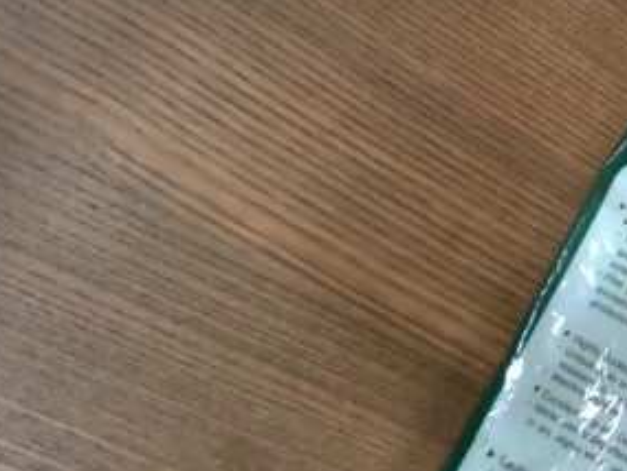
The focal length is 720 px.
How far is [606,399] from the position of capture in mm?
162

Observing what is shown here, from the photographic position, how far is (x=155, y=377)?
6.82 inches

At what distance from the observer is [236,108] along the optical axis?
0.175 m

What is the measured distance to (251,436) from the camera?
173 millimetres

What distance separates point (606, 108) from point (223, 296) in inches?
4.23

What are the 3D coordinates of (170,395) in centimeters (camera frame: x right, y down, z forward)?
(-3.3, 3.8, 17.3)

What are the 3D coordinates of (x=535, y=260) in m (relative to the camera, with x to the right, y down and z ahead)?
(0.056, 0.006, 0.175)

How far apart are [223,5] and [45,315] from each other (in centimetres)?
8.3

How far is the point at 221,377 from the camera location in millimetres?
173

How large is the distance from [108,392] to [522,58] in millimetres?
129

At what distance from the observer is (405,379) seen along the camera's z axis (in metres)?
0.174

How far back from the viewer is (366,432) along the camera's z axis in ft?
0.569

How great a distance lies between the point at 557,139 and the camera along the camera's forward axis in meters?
0.177

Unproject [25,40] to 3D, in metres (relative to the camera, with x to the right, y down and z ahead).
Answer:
(-0.064, -0.044, 0.175)

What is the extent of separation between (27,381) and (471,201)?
0.112 metres

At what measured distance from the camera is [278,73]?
6.93 inches

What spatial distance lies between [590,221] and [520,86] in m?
0.039

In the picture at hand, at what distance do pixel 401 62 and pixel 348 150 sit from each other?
2.6cm
